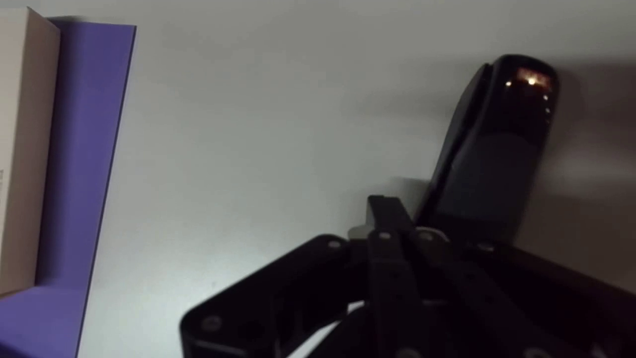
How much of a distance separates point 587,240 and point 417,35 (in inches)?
6.21

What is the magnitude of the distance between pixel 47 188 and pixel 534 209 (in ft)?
1.045

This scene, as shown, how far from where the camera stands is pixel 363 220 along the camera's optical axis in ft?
0.743

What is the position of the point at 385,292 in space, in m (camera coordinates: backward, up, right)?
(-0.091, -0.028, 0.016)

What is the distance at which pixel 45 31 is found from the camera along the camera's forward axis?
24.8cm

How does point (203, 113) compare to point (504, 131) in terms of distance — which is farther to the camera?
point (203, 113)

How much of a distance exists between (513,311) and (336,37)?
20.0cm

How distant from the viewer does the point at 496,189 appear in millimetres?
176

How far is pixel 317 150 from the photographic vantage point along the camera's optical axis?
0.233m

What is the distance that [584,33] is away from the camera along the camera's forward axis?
21.8cm

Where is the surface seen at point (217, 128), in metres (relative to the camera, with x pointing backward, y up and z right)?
(-0.243, 0.035, -0.069)

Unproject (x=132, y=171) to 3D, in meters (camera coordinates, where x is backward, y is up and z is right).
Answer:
(-0.248, 0.006, -0.128)

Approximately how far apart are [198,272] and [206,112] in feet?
0.346

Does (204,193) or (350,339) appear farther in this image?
(204,193)

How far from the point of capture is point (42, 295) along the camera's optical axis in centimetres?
24.9

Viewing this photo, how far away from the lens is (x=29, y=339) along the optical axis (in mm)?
248

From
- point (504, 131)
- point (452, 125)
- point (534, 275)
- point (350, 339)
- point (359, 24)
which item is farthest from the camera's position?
point (359, 24)

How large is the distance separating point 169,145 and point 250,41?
89 millimetres

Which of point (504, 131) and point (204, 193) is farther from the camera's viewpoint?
point (204, 193)

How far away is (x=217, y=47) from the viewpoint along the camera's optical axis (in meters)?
0.248

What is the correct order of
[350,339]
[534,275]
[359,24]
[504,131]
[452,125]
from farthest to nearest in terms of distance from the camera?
1. [359,24]
2. [452,125]
3. [504,131]
4. [534,275]
5. [350,339]

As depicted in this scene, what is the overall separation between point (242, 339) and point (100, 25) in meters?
0.266

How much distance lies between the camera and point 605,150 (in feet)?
0.696
